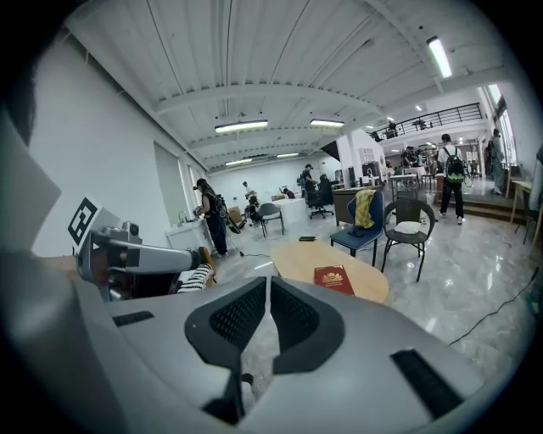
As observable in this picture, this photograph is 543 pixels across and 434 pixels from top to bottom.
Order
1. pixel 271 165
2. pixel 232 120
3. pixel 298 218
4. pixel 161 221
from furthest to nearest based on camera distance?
pixel 271 165
pixel 298 218
pixel 232 120
pixel 161 221

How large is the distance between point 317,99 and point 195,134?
3098mm

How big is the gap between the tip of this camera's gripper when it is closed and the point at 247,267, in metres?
1.858

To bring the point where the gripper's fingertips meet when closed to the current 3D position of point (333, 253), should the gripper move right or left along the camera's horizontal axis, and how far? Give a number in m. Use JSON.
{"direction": "right", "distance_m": 0.487}

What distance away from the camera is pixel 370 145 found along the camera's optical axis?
4.064 meters

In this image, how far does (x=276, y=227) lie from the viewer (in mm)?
3425

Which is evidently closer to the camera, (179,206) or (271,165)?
(179,206)

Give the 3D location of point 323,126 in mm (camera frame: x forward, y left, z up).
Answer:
(3863, -1856, 3123)

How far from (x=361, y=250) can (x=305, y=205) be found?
7.467ft

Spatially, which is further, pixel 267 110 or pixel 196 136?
pixel 196 136

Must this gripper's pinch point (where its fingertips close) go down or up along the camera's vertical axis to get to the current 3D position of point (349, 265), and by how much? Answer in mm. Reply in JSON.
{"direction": "down", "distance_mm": 277}

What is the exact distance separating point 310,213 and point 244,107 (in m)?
3.207

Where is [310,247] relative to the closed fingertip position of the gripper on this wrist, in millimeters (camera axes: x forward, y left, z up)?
(979, -355, -246)

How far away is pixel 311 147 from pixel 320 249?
5.509 metres

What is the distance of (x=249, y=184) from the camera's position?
5132mm

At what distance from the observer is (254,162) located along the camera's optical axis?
5.125 metres

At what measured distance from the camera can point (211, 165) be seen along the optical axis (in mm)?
4729

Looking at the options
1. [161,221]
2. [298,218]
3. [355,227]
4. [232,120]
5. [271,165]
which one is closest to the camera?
[355,227]

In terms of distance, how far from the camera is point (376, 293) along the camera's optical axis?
451mm

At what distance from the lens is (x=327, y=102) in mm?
2377

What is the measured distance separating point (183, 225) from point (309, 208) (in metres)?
3.312

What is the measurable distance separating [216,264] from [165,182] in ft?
6.457

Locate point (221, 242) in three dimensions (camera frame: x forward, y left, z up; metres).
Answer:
(2.238, 0.931, -0.530)

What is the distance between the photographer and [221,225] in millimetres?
2223

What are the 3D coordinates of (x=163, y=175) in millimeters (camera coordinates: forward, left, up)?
(2099, 2209, 783)

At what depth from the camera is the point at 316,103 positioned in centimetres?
240.8
